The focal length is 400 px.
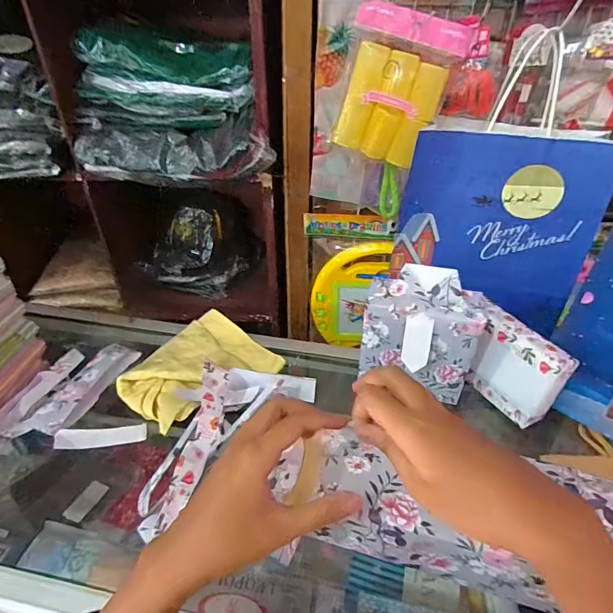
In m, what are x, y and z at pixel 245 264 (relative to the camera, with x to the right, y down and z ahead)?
(-0.153, -0.107, 1.014)

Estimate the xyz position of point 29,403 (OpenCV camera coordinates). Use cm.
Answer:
(-35.5, 12.5, 51.7)

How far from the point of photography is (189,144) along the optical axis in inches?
26.19

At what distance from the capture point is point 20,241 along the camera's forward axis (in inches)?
33.75

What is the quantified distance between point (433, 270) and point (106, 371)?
1.464 ft

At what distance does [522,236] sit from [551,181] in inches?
3.01

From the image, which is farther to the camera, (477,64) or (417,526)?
(477,64)

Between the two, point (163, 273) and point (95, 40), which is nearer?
point (95, 40)

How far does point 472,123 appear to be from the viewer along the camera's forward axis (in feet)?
1.89

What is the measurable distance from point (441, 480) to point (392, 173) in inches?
19.58

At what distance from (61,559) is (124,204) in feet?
2.06

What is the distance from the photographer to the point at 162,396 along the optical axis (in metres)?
0.51

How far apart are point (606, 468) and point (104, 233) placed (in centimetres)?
91.0

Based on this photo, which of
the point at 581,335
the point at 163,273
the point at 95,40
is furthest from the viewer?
the point at 163,273

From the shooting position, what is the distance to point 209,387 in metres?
0.46

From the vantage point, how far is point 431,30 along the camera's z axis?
49.6 cm

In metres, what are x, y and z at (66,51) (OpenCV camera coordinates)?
(-0.389, -0.413, 0.655)

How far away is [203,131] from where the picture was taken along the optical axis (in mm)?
664

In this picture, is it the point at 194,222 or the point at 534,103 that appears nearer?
the point at 534,103

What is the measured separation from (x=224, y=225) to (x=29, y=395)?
564mm

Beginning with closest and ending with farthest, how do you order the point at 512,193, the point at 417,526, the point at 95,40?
the point at 417,526, the point at 512,193, the point at 95,40

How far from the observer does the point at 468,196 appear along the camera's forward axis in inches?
21.74

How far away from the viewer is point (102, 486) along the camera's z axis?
65.4 cm
